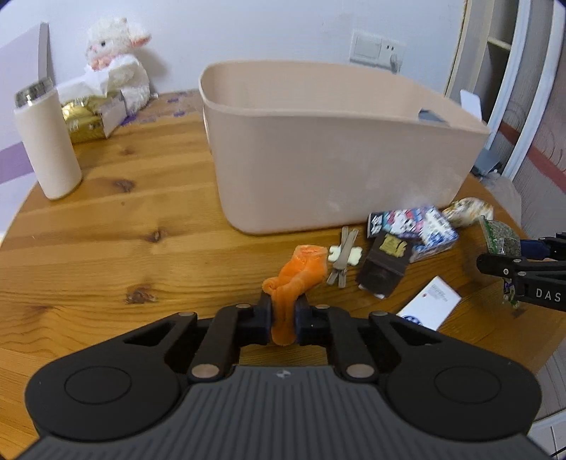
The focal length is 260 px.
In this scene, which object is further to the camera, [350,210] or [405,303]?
[350,210]

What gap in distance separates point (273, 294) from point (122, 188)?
9.82 inches

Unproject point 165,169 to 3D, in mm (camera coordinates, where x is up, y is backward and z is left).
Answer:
(79, -304, 151)

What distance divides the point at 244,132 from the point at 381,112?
30.5cm

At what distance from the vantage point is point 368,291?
202mm

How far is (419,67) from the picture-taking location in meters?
0.63

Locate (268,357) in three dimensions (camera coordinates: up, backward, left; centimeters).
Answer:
(-8.4, -16.2, 1.1)

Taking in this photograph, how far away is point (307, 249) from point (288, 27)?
1.989ft

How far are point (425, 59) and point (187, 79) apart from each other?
700 mm

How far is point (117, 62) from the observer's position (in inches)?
14.10

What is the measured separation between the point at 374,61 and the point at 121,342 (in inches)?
31.40

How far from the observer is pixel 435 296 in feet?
0.61

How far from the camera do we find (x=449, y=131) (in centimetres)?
17.9

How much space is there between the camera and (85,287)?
0.587 ft

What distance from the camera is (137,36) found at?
0.36 meters

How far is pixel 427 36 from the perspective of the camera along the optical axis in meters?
0.55

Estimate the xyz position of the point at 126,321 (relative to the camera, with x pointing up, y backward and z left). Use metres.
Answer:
(-0.068, -0.167, 0.121)

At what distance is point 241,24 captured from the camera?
1.553ft

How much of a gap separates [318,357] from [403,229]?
124 mm

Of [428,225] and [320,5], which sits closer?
[428,225]

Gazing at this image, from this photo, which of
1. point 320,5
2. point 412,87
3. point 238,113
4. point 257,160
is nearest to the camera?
point 238,113

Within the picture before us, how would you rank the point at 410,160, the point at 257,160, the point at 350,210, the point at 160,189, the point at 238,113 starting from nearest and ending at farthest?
the point at 238,113
the point at 257,160
the point at 410,160
the point at 350,210
the point at 160,189
